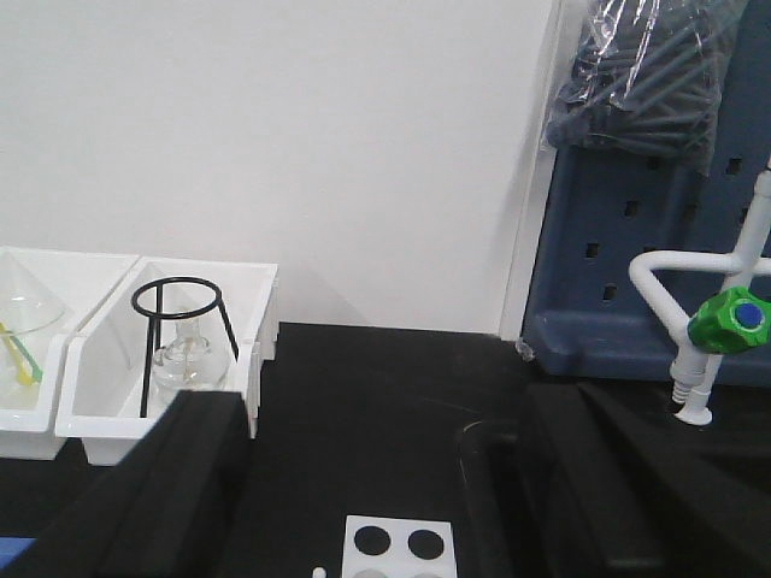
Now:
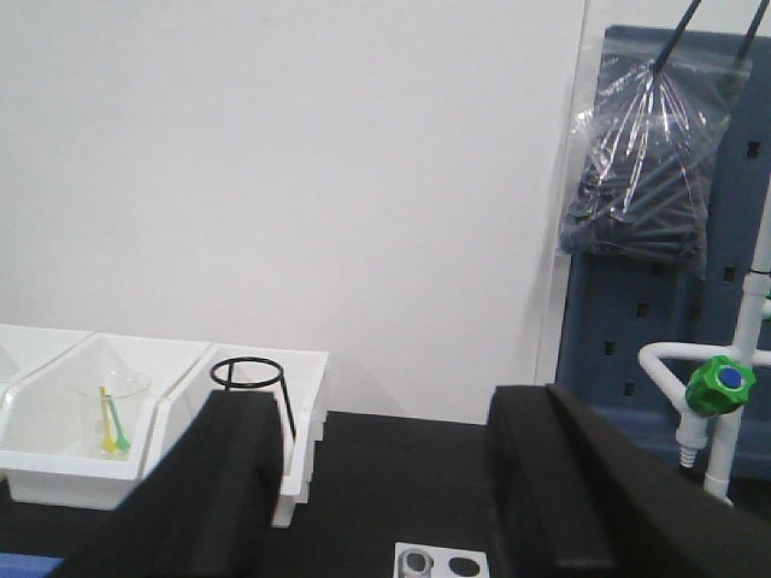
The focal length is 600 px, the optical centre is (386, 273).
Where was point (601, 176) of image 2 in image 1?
[601, 52]
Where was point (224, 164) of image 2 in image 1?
[131, 33]
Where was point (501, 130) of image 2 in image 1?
out of view
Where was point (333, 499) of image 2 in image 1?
[285, 430]
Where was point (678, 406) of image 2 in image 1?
[677, 336]
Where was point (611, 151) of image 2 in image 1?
[615, 19]
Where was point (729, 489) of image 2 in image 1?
[710, 399]
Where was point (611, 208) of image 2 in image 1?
[610, 93]
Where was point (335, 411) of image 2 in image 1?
[287, 322]
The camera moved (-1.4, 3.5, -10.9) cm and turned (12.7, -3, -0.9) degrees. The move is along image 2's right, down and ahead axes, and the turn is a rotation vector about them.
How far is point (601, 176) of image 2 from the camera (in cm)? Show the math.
Match in image 1: (601, 52)
Lens distortion: small
With the camera's turn undone = (601, 52) rotated by (-12.7, 3, 0.9) degrees = (627, 194)
Disparity in x = 627 - 601 = 26 px
Pixels from centre = 627 - 386 = 241 px
Depth = (focal length * move right - pixels from centre * move ahead) / disparity = (600 * (-1.4) - 241 * (-10.9)) / 26 = (-840 - (-2626.9)) / 26 = 1786.9 / 26 = 68.7 cm
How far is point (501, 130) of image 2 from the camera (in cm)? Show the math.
Match in image 1: out of view, so can't triangulate
Depth by eye ~ 76.9 cm
